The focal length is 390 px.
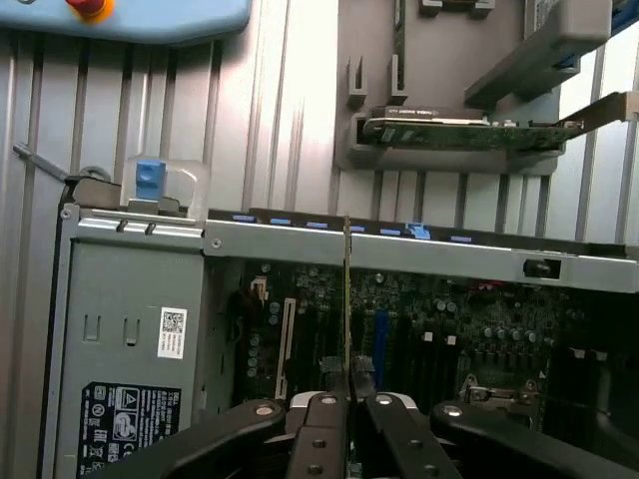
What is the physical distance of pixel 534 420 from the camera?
35.2cm

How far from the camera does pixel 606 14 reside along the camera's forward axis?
22.4cm

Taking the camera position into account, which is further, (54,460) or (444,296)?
(444,296)

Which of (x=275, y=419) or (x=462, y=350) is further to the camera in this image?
(x=462, y=350)

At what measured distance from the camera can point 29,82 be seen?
1.139 ft

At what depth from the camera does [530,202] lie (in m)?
0.367

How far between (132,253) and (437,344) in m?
0.263

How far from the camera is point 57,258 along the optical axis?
7.67 inches

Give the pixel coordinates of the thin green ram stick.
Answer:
[346, 299]

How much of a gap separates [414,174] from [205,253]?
233 mm

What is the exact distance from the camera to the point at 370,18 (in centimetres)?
35.3

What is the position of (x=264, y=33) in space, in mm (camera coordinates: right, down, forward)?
(-49, -191, 353)

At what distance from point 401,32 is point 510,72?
103 millimetres

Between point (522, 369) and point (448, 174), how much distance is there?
19.0cm

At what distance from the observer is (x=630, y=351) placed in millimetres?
330

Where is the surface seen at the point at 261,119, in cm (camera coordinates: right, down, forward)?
(-5.2, -11.3, 35.4)

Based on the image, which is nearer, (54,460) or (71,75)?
(54,460)

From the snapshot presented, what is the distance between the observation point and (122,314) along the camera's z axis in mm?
197
